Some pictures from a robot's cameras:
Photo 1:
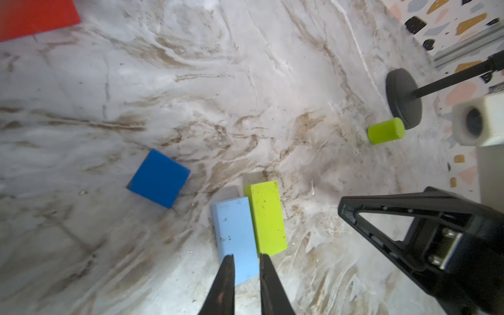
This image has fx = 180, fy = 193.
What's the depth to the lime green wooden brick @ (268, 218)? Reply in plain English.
The camera sees the lime green wooden brick @ (268, 218) at a depth of 159 millimeters.

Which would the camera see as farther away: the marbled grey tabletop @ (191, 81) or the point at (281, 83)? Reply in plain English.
For the marbled grey tabletop @ (191, 81) versus the point at (281, 83), the deeper object is the point at (281, 83).

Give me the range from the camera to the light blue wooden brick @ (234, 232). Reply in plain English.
The light blue wooden brick @ (234, 232) has a depth from the camera of 142 millimeters.

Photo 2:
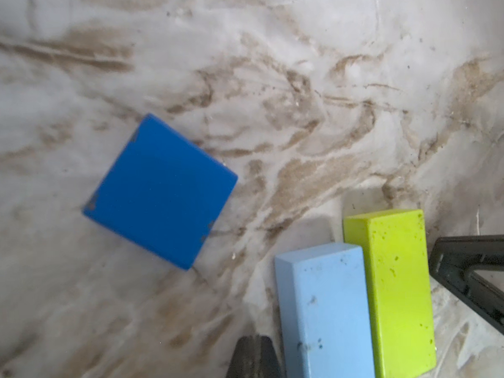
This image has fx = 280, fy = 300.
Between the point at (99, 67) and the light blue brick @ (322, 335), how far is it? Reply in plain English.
The Euclidean distance from the light blue brick @ (322, 335) to the point at (99, 67) measures 105 millimeters.

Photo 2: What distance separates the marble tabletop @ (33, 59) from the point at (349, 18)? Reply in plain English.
Between the marble tabletop @ (33, 59) and the point at (349, 18), the distance is 117 millimeters.

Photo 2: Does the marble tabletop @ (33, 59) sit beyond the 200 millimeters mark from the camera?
nope

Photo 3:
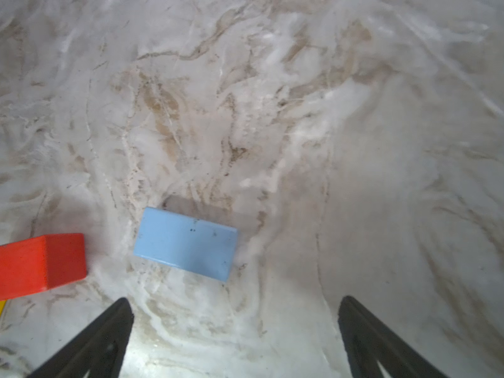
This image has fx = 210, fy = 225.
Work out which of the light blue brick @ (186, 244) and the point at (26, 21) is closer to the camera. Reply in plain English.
In this photo, of the light blue brick @ (186, 244) and the point at (26, 21), the one closer to the camera is the light blue brick @ (186, 244).

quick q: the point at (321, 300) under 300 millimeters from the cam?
yep

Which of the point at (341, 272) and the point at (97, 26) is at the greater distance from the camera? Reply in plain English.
Between the point at (97, 26) and the point at (341, 272), the one that lies farther from the camera is the point at (97, 26).

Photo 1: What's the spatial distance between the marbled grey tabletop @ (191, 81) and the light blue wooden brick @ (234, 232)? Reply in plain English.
The 3D distance between the marbled grey tabletop @ (191, 81) and the light blue wooden brick @ (234, 232) comes to 126 millimeters.

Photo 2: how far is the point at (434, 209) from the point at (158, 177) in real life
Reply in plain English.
The direct distance between the point at (158, 177) and the point at (434, 209) works out to 131 millimeters.

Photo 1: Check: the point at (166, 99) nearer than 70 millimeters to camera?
nope

